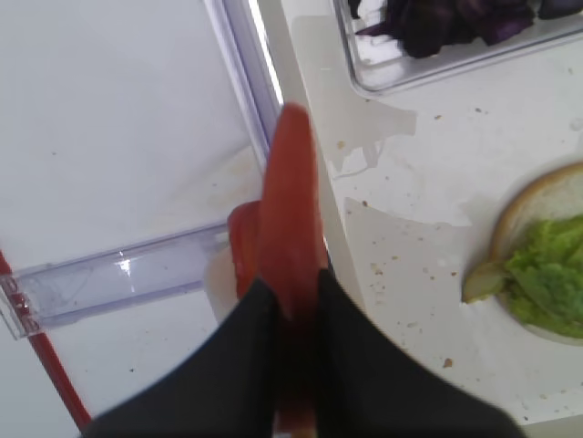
Check: the surface at (31, 380) nearer than 10 centimetres to camera? True or false? Answer: false
Check: the surface at (350, 99) nearer than 10 centimetres to camera? True or false? Answer: false
Check: the surface at (412, 125) nearer than 35 centimetres to camera? True or false? Answer: true
Check: the surface at (95, 352) nearer than 40 centimetres to camera? True or false? Answer: true
Check: the surface at (339, 159) nearer than 50 centimetres to camera? True or false? Answer: true
Check: the surface at (311, 327) nearer than 6 centimetres to camera? True or false? Answer: false
